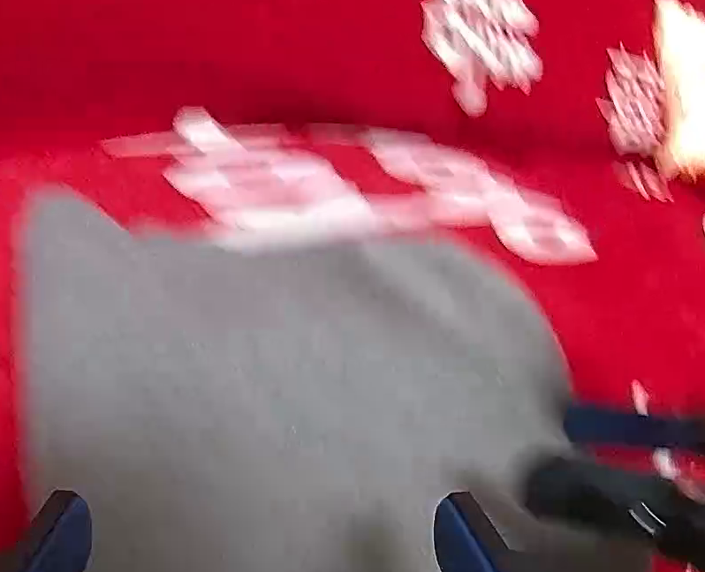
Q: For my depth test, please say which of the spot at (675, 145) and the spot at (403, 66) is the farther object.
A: The spot at (675, 145).
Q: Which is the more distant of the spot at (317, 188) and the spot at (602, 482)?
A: The spot at (317, 188).
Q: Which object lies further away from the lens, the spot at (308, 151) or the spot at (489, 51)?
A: The spot at (489, 51).
